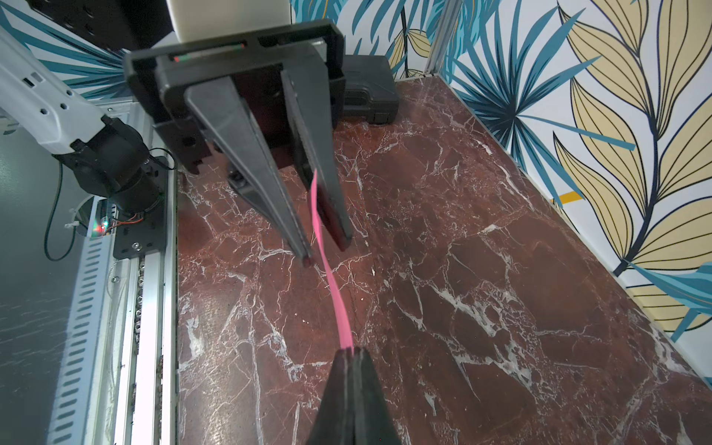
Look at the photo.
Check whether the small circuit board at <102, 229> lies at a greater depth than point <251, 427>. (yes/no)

Yes.

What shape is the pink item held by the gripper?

A long, thin strip

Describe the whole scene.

A robot arm's dark gripper holds a pink strip above a reddish-brown marble-patterned surface, and the strip's other end meets the dark jaws at the bottom of the view. A perforated metal rail and part of a white and black robot arm are on the left. Behind the surface is a wall covering with blue and yellow leaves, and a dark case sits near the back.

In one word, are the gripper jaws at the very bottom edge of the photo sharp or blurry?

Blurry

